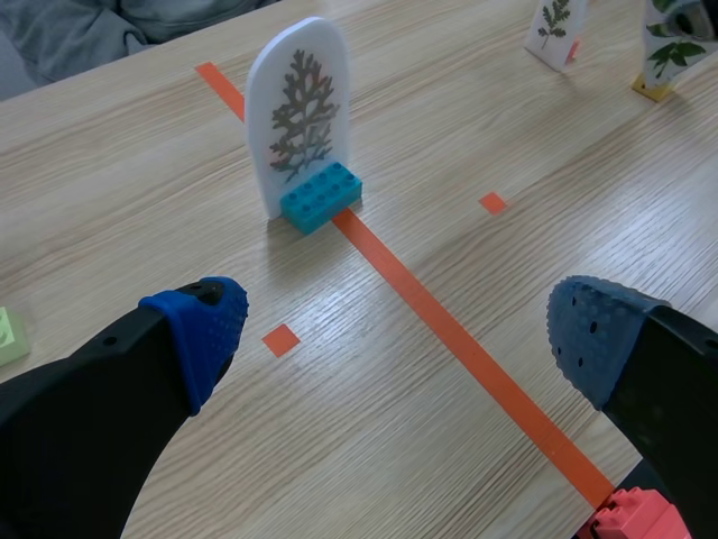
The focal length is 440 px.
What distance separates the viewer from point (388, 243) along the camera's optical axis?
365 mm

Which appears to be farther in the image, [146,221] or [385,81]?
[385,81]

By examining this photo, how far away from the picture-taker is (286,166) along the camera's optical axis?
0.336m

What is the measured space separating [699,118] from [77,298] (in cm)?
60.9

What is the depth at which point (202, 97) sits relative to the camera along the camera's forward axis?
455mm

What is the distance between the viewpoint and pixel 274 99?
284 millimetres

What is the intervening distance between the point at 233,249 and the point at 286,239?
43 millimetres

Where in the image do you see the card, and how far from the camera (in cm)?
(298, 111), 30.7 cm

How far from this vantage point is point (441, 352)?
1.038 ft

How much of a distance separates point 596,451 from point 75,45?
2.602ft

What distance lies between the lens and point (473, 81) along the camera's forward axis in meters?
0.479

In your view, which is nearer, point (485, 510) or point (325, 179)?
point (485, 510)

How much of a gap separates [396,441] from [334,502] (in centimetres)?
5.3

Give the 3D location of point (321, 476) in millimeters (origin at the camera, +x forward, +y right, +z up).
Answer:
(272, -26, -123)

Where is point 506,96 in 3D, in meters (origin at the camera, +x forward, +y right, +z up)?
(0.467, 0.153, 0.196)

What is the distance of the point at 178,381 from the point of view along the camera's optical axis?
0.094 metres

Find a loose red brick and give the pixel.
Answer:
[627,519]

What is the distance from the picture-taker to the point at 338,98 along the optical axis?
32.6 cm
